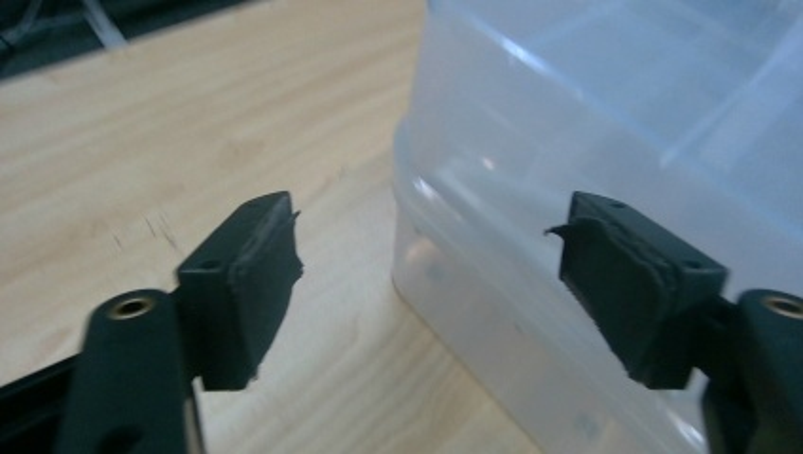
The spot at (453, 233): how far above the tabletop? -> 10.2 cm
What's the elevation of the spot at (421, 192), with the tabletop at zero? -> 10.2 cm
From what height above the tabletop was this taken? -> 23.8 cm
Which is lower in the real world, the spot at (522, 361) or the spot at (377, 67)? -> the spot at (377, 67)
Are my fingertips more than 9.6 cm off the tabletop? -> yes
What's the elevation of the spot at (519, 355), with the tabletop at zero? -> 3.3 cm
